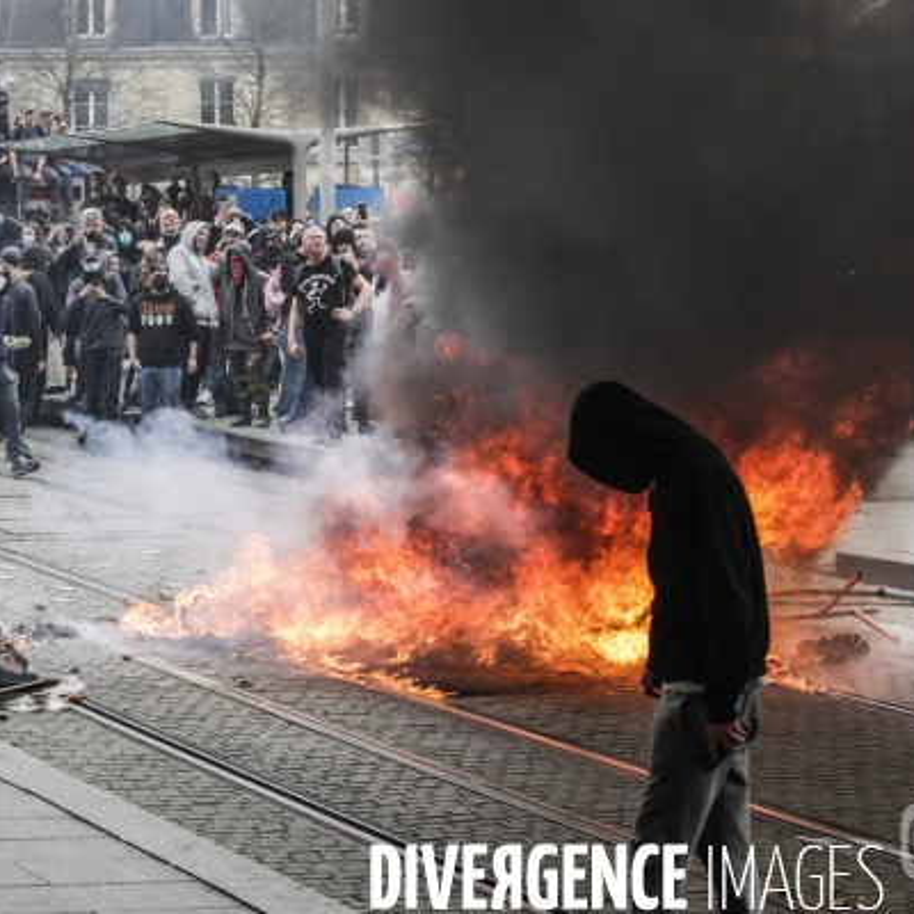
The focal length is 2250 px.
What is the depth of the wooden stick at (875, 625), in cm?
1114.1
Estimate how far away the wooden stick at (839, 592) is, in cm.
1147.3
